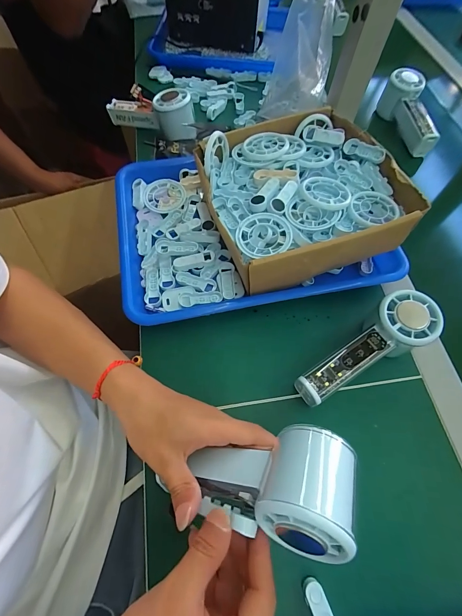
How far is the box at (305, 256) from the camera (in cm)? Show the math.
Endpoints: (216, 225), (394, 160)
Actual span ~ 23.2 cm
Apparent span = sqrt((394 - 216)**2 + (225 - 160)**2) = 189 px
Focal length ~ 290 px
Depth = focal length * actual span / apparent span = 290 * 23.2 / 189 = 35.6 cm
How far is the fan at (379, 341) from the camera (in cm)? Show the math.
Endpoints: (294, 383), (437, 304)
Actual span ~ 16.6 cm
Apparent span = sqrt((437 - 294)**2 + (383 - 304)**2) = 163 px
Depth = focal length * actual span / apparent span = 290 * 16.6 / 163 = 29.5 cm
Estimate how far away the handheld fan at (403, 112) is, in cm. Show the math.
Endpoints: (387, 80), (438, 141)
Actual span ~ 12.9 cm
Apparent span = sqrt((438 - 387)**2 + (141 - 80)**2) = 80 px
Depth = focal length * actual span / apparent span = 290 * 12.9 / 80 = 46.8 cm
